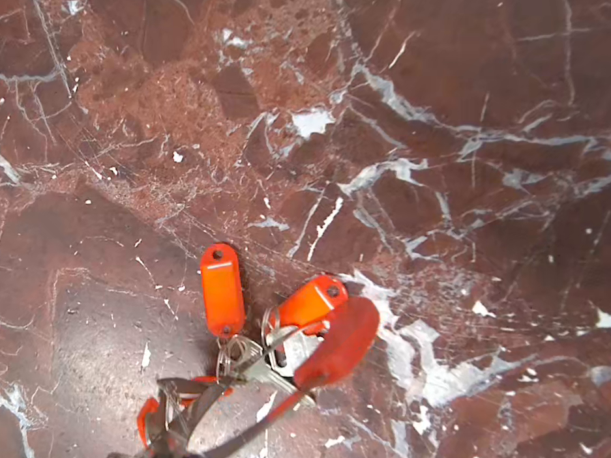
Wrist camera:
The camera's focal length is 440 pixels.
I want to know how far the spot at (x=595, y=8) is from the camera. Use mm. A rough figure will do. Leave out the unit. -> 252
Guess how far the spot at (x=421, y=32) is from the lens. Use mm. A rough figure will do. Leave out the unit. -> 253
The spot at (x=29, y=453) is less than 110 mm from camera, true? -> no
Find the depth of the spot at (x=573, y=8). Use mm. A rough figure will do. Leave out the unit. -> 252
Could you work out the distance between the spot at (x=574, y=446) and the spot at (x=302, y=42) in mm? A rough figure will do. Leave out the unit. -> 222
